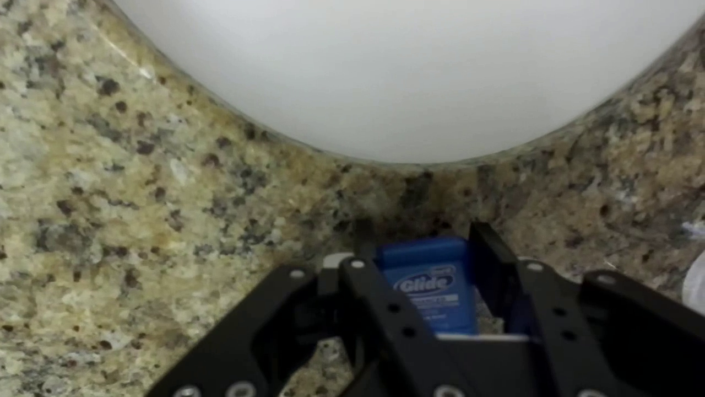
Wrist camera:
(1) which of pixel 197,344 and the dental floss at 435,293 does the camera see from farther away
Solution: the dental floss at 435,293
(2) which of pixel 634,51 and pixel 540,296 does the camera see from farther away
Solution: pixel 634,51
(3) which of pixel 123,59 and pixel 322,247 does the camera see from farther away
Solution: pixel 322,247
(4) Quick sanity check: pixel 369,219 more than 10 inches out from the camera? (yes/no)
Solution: no
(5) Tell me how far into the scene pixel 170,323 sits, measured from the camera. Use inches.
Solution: 7.1 inches
